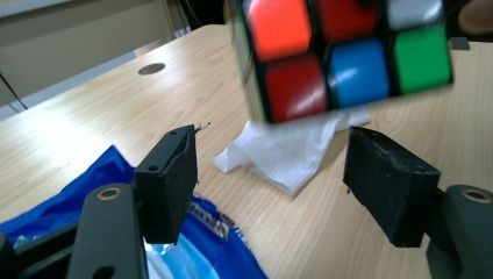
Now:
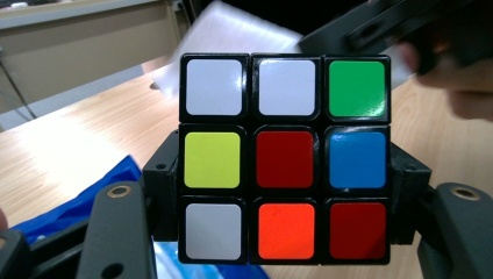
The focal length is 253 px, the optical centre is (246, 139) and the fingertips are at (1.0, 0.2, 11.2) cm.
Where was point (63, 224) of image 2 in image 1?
[46, 223]
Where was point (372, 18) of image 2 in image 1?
out of view
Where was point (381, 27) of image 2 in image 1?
out of view
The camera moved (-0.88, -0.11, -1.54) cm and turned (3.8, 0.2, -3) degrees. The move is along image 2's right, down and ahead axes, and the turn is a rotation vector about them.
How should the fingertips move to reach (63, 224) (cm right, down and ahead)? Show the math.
Match in image 1: (46, 223)
Lens distortion: small
Corrected for the turn = (46, 223) rotated by (-3.8, -0.2, 3) degrees = (35, 231)
Parallax in x = 35 - 63 = -28 px
Pixels from centre = 35 - 246 = -211 px
Depth = (focal length × move right - pixels from centre × move ahead) / parallax = (253 × (-0.88) - (-211) × (-1.54)) / (-28) = (-222.64 - 324.94) / (-28) = -547.58 / (-28) = 19.6 cm
Right of the camera ≈ -14.3 cm
Down from the camera ≈ 6.7 cm
From the fingertips = (right, down, depth) - fingertips = (-14.3, 6.7, 19.6) - (1.0, 0.2, 11.2) = (-15.3, 6.5, 8.4) cm
Between the fingers? no
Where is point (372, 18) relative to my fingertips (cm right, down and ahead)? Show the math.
Match in image 1: out of view, so can't triangulate
Estimated depth ≈ 11.3 cm
Right of the camera = (x - centre x) × depth / focal length = (372 - 246) × 11.3 / 253 = 5.6 cm
Down from the camera = (y - centre y) × depth / focal length = (18 - 139) × 11.3 / 253 = -5.4 cm
From the fingertips = (right, down, depth) - fingertips = (5.6, -5.4, 11.3) - (1.0, 0.2, 11.2) = (4.6, -5.6, 0.1) cm
Between the fingers? no
